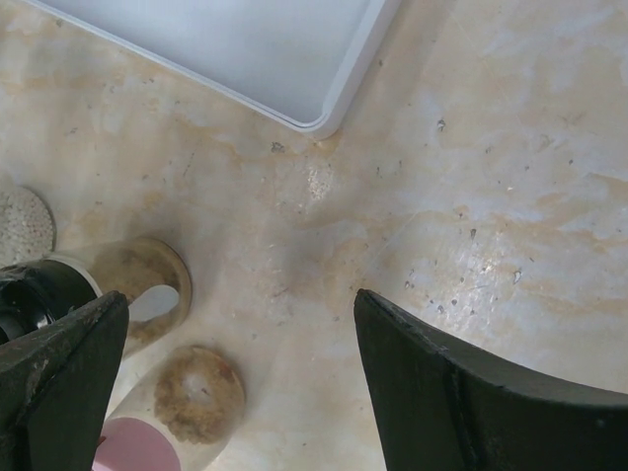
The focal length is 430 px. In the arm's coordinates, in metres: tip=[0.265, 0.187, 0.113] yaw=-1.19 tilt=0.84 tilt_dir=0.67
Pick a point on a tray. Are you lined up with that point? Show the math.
Tray: at (278, 53)
Spot straight below the gripper: (296, 264)
Error right in the image ≈ -0.010 m
Error up in the image ≈ 0.116 m
Image right, in the arm's axes = (cos(yaw), sin(yaw)) = (cos(-1.19), sin(-1.19)) = (0.372, -0.928)
Image up, in the arm's axes = (-sin(yaw), cos(yaw)) = (0.928, 0.372)
Move = error right · image right + error up · image up = -0.010 · (0.372, -0.928) + 0.116 · (0.928, 0.372) = (0.104, 0.052) m
Goal = tip + move = (0.265, 0.187) + (0.104, 0.052) = (0.369, 0.239) m
Distance to move = √(0.104² + 0.052²) = 0.116 m
Lined up (within 0.02 m)? 0.116 ≥ 0.02, so no
